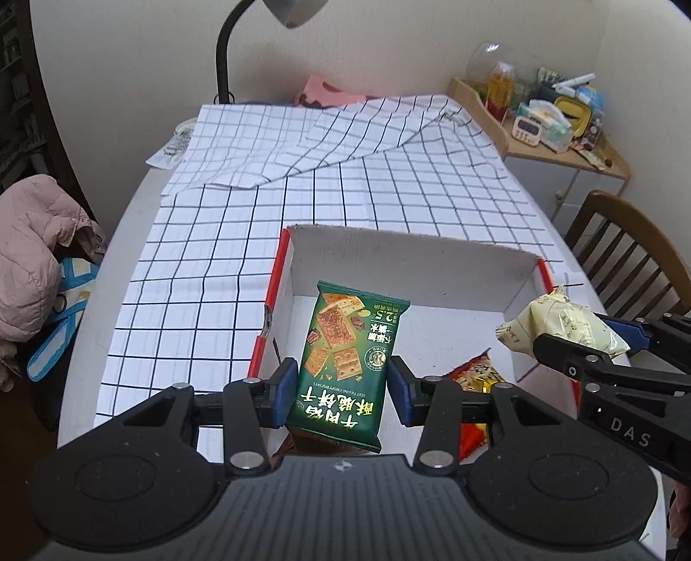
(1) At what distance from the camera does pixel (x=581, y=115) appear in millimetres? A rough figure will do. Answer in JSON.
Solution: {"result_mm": 713}
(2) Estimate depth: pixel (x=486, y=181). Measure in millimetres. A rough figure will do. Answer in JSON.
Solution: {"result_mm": 588}
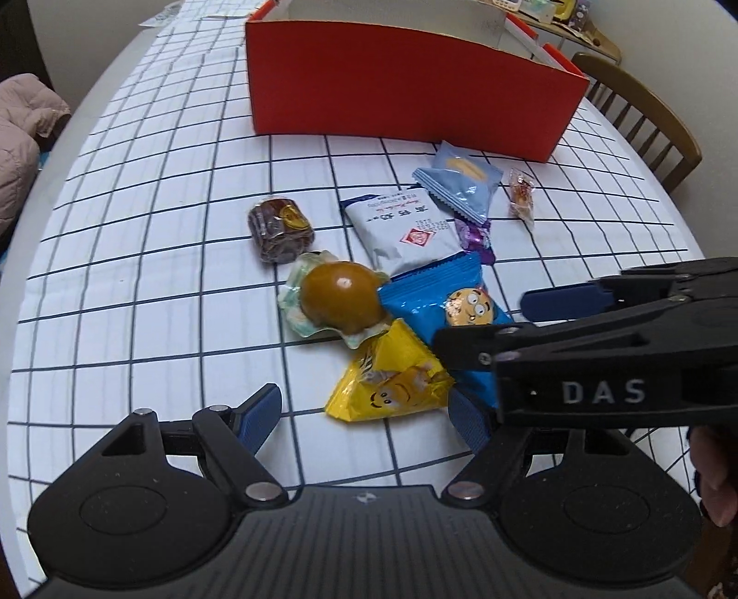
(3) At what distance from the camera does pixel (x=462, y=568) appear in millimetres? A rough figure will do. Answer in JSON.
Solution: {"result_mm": 40}
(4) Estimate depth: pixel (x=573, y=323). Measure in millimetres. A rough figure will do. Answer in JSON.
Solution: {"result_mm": 89}
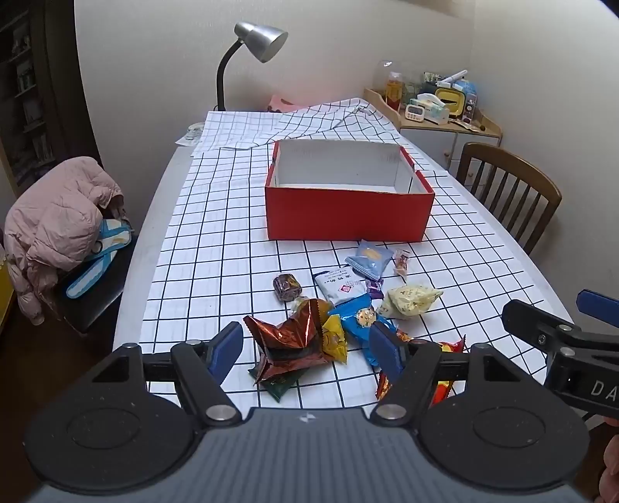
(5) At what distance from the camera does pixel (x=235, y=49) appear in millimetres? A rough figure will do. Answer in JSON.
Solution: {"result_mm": 798}
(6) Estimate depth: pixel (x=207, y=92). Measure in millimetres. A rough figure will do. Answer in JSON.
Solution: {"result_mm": 1025}
